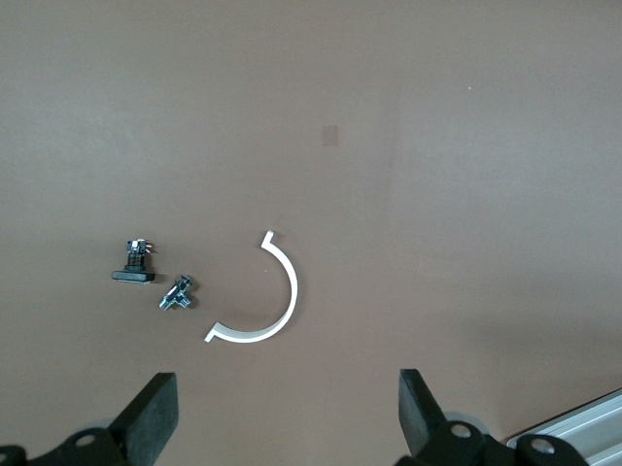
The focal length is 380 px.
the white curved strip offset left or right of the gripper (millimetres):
left: 136
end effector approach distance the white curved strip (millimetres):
405
